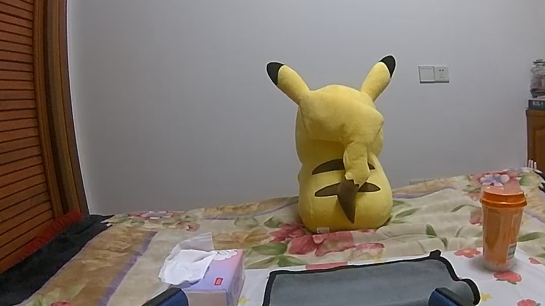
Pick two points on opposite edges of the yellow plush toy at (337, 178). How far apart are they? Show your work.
Real size ≈ 34.3 cm
Opposite edges: (332, 85), (340, 229)
Apparent size = √((340 - 332)² + (229 - 85)²) = 144 px
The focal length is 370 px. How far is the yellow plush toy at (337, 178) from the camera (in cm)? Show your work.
Distance = focal length × real size / apparent size = 370 × 34.3 / 144 = 88.1 cm
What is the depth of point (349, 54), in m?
1.749
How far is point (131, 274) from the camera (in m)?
0.675
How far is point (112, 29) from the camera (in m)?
1.617
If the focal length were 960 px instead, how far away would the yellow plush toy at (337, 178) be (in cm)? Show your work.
Distance = focal length × real size / apparent size = 960 × 34.3 / 144 = 228.7 cm
